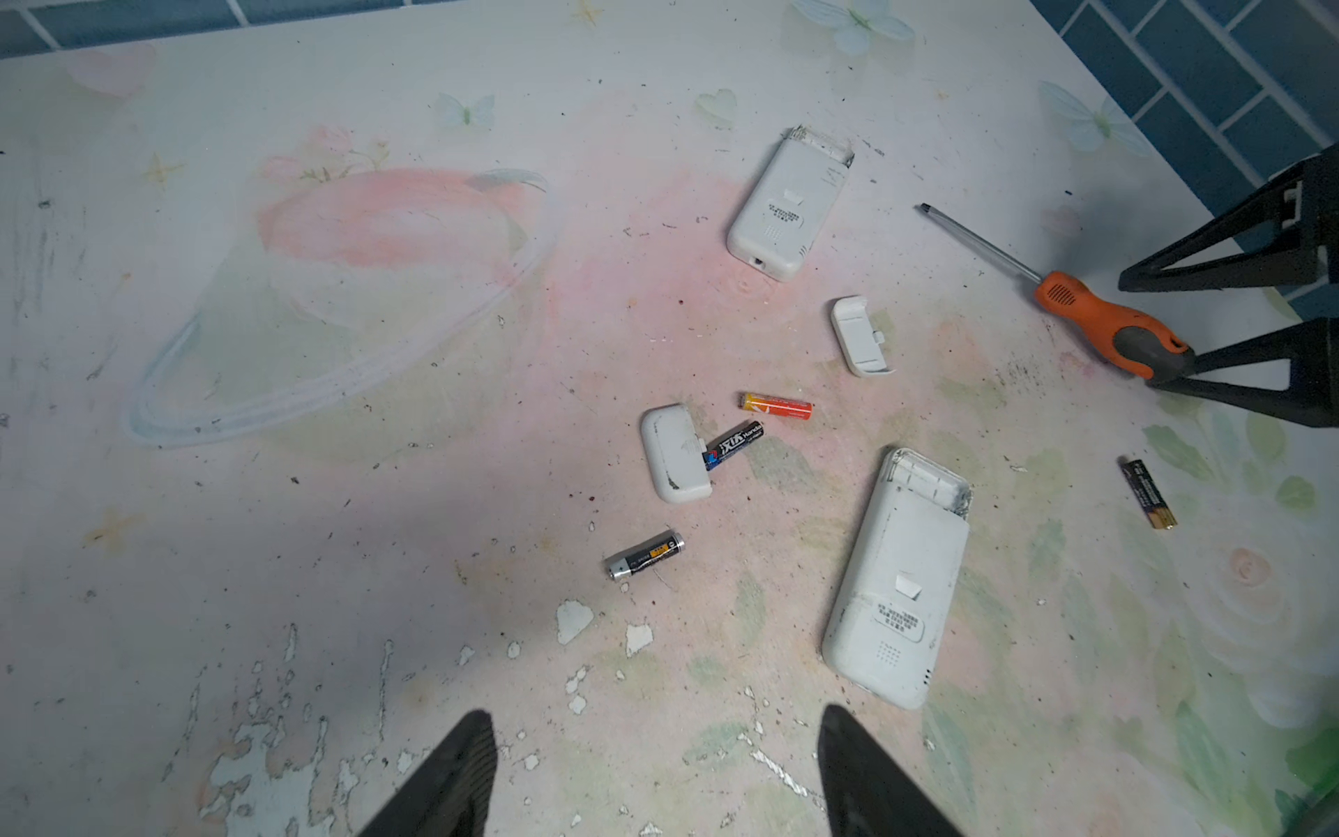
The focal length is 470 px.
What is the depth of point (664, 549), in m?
0.26
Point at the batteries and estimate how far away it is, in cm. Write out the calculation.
Location: (646, 554)
Opposite edges: (607, 572), (682, 537)
Size in pixels = sqrt((682 - 607)**2 + (572 - 537)**2) = 83 px
True size ~ 4.4 cm
Depth = focal length * true size / size in pixels = 470 * 4.4 / 83 = 24.9 cm
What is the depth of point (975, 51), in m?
0.45
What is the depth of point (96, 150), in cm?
30.3
